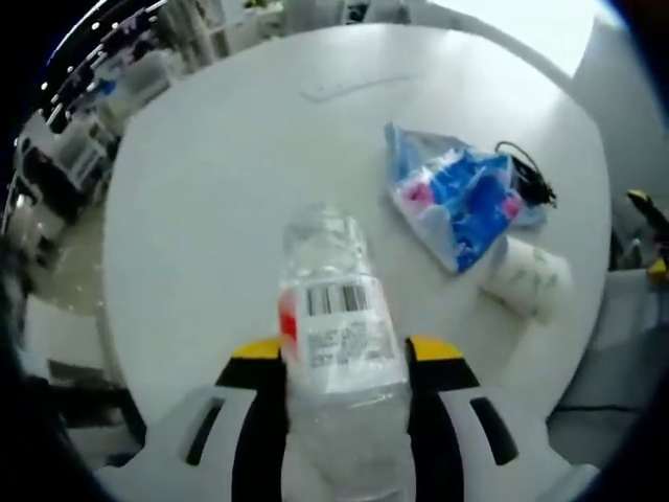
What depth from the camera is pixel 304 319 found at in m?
0.08

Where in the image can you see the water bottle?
[337,314]

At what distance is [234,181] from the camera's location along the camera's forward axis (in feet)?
0.79

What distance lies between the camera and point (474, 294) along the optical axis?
0.18 metres

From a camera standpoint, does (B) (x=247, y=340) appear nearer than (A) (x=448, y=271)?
Yes

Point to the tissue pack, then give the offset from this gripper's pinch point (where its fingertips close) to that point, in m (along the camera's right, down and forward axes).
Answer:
(455,199), offset (0.093, -0.089, 0.037)

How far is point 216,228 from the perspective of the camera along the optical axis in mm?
214

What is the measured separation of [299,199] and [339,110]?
0.17 meters

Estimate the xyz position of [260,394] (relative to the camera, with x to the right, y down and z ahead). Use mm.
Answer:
(-30, 53, 63)

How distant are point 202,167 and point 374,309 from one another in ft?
1.00

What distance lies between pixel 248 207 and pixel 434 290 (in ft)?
0.68

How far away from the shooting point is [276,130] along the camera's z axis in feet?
0.90

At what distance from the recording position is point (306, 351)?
0.07 meters

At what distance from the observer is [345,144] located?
0.26 m

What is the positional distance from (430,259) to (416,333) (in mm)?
69

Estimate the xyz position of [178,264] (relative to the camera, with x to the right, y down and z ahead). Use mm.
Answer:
(-185, 20, 198)

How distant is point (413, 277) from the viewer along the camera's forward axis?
0.628 ft

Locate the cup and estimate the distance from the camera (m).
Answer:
(526,277), 0.135 m

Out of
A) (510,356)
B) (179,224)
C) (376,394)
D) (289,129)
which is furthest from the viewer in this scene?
(289,129)

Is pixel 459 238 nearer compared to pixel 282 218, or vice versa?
pixel 459 238
